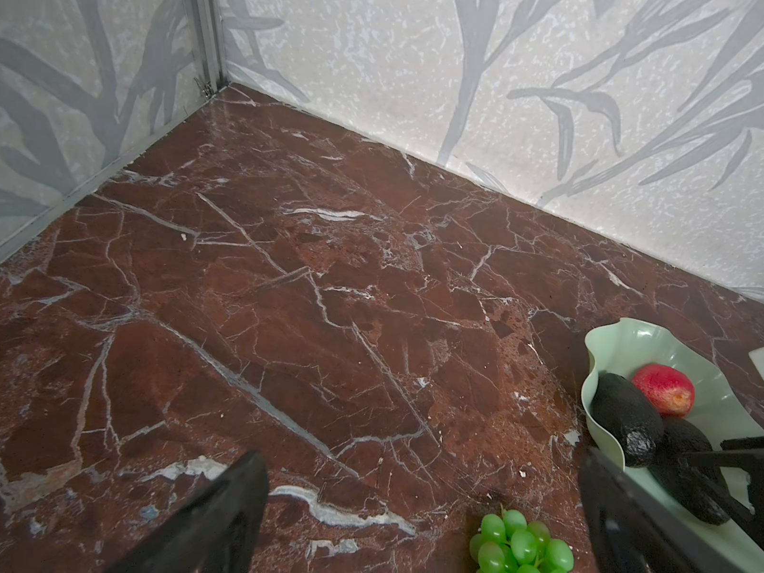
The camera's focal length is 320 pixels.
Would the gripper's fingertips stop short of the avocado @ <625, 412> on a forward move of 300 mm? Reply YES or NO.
NO
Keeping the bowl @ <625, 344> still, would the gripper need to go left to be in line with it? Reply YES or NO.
NO
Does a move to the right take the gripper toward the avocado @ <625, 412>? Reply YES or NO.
YES
